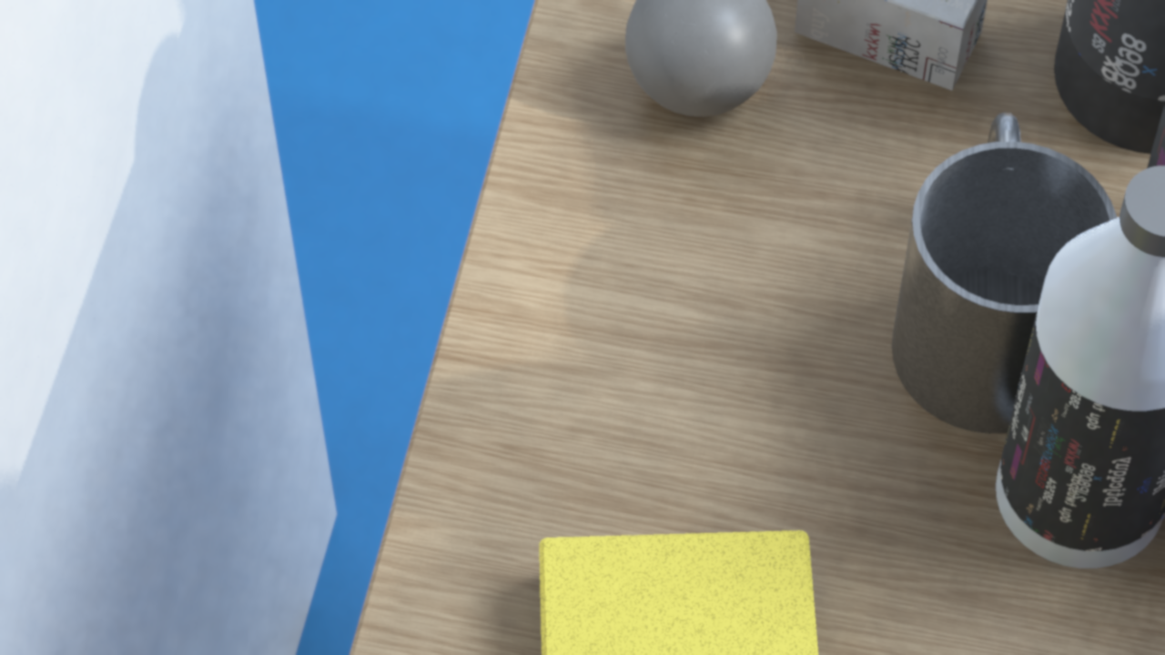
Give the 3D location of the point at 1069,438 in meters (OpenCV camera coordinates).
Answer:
(0.184, 0.042, 1.090)

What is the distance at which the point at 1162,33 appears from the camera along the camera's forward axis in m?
1.203

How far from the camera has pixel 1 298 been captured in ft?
4.145

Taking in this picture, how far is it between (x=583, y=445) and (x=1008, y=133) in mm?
217

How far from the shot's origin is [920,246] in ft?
3.725

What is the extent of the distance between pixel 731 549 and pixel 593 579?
0.056 m

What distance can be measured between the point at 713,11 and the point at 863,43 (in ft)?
0.301

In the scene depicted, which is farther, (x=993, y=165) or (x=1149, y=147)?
(x=1149, y=147)

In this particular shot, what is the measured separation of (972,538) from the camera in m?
1.175

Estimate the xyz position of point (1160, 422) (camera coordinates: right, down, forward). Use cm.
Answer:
(21.4, 3.5, 106.9)

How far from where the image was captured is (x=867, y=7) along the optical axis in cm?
127.2

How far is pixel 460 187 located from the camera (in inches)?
89.74

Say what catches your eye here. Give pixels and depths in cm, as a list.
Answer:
- mug (992, 255): 122.7 cm

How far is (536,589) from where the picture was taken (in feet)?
3.816

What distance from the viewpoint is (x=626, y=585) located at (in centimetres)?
112.7

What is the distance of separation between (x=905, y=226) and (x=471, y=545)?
0.793ft

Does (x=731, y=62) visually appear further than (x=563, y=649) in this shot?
Yes

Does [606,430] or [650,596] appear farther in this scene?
[606,430]
